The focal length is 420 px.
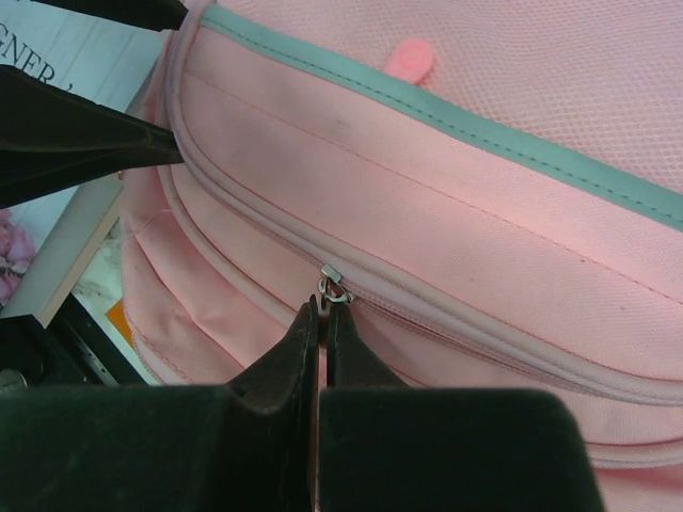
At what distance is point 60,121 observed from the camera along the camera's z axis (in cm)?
10.9

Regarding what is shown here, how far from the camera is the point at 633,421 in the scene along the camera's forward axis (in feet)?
0.418

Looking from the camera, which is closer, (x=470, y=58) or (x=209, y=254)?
(x=470, y=58)

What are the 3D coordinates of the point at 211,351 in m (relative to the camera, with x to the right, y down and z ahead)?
(-0.053, 0.037, 0.167)

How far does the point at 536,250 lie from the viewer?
125 millimetres

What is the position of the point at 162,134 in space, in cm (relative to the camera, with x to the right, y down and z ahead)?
(-6.5, -4.4, 14.8)

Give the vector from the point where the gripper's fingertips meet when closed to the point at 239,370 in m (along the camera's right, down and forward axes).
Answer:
(-0.035, 0.025, 0.015)

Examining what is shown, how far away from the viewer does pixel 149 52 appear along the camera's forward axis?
227 mm

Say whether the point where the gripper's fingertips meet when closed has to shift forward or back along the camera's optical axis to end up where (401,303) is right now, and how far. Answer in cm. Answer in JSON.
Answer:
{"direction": "back", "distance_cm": 2.1}

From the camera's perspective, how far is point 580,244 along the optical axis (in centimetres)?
12.2

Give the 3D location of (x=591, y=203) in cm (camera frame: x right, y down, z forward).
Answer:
(7.3, -1.6, 12.3)

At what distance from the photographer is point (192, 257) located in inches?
6.71

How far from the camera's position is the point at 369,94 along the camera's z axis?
0.136 m

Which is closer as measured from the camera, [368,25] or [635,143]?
[635,143]

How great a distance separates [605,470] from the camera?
137 millimetres

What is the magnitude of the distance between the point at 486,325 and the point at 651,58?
0.298 feet

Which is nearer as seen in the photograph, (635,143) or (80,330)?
(635,143)

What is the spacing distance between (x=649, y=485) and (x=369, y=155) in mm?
141

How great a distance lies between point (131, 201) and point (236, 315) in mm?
68

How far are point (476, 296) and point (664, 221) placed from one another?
0.183ft

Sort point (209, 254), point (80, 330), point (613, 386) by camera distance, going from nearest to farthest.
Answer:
point (613, 386) → point (209, 254) → point (80, 330)

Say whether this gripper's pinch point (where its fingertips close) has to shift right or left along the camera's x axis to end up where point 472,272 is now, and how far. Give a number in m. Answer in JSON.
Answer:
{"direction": "right", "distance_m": 0.045}

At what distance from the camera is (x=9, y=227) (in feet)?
0.835

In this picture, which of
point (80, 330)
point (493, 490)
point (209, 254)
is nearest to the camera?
point (493, 490)

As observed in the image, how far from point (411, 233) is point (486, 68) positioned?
58 millimetres

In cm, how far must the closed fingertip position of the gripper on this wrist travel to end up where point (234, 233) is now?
4.7

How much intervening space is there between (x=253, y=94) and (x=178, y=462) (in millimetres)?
139
